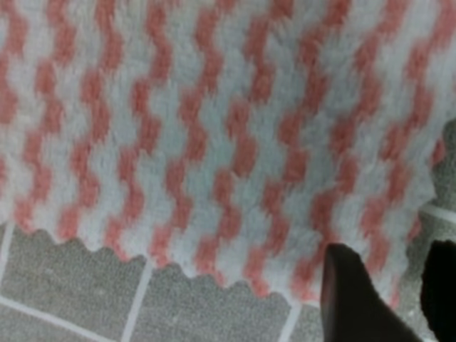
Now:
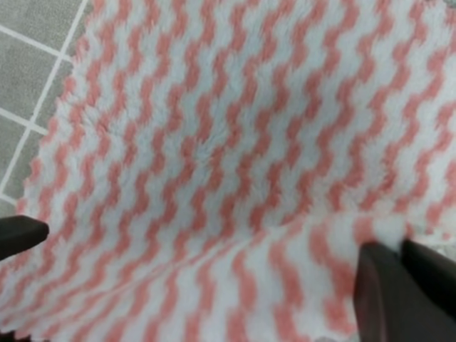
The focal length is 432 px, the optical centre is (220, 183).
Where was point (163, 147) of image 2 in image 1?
out of view
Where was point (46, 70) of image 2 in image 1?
out of view
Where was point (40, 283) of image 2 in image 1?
out of view
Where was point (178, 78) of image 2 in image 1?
out of view
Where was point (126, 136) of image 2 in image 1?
out of view
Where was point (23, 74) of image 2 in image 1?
out of view
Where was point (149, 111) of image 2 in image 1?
out of view
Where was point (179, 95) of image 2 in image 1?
out of view
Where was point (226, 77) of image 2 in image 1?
out of view
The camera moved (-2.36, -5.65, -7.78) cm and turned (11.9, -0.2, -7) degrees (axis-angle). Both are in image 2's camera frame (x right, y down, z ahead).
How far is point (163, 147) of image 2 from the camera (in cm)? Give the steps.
Match in image 1: out of view, so can't triangulate
Depth ≈ 18.2 cm
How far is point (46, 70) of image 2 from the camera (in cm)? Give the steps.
Match in image 1: out of view, so can't triangulate
Depth ≈ 22.7 cm
